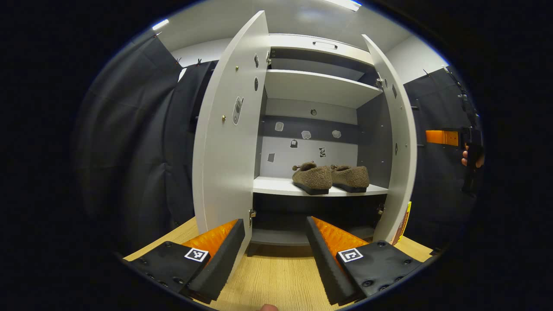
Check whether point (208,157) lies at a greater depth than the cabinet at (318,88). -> No.
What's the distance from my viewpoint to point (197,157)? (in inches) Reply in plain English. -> The distance between the lens and point (197,157) is 5.6 inches.
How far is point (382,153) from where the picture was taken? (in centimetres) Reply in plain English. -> In camera coordinates, point (382,153) has a depth of 45.6 centimetres.
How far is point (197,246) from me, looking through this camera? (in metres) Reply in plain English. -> Point (197,246) appears at a camera distance of 0.077 metres.
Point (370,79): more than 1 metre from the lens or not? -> No.
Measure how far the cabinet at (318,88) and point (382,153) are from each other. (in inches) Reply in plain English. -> The segment joining the cabinet at (318,88) and point (382,153) has a length of 17.4 inches.
